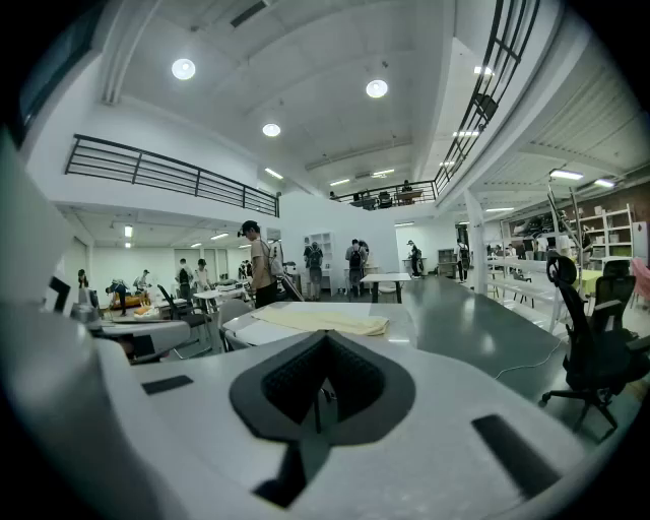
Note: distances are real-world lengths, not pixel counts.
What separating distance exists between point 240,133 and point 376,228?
5.271m

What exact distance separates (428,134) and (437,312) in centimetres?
587.2

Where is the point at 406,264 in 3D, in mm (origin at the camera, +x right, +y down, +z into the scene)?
(3289, 388, 5888)

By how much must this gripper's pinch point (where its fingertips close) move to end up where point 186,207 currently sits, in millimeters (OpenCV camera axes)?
(-3270, -1162, 2657)

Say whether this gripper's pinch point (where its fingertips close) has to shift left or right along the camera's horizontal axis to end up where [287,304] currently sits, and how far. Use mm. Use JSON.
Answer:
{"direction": "left", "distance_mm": 346}

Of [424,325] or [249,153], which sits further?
[249,153]

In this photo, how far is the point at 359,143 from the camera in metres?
5.879

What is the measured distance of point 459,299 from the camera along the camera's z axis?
259.7cm

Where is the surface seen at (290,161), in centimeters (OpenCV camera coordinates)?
(-172.1, -449.6, 665.2)

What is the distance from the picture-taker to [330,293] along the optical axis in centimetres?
454.8

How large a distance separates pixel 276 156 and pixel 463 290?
7.981 metres

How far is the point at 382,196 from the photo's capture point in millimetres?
6086

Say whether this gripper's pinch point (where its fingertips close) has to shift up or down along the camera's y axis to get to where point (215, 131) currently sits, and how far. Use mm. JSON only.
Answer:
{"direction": "up", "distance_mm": 3639}

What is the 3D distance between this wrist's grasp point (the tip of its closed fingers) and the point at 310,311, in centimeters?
106.9

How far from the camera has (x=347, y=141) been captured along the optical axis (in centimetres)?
577.4

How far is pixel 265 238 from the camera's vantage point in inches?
198.69

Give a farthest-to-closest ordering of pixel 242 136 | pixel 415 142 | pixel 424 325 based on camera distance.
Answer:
pixel 415 142
pixel 242 136
pixel 424 325

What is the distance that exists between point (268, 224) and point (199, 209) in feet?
7.898

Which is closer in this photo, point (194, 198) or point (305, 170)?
point (194, 198)

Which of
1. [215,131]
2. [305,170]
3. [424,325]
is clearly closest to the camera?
[424,325]

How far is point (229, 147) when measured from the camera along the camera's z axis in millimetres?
4004

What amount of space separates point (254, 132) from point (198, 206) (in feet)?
10.536

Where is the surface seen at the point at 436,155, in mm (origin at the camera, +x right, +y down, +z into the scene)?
(5055, -4588, 5466)

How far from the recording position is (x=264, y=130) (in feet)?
11.696

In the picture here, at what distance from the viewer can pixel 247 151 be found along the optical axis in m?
4.451

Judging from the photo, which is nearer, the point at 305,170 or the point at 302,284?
the point at 302,284

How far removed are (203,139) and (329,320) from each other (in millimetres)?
5763
